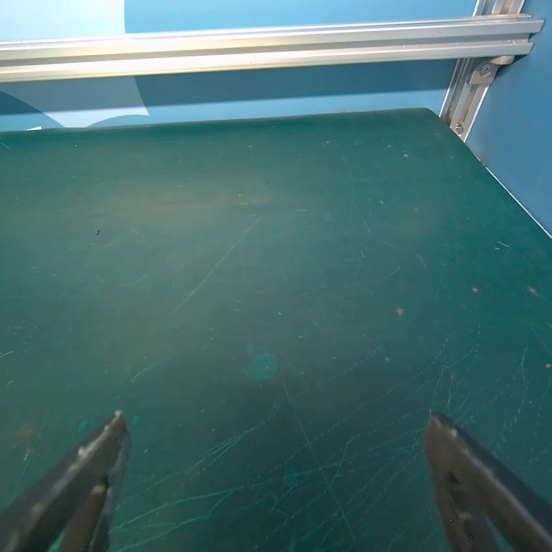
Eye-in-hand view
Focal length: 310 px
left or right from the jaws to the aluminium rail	left
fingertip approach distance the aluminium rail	0.339 meters
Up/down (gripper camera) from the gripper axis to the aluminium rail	up
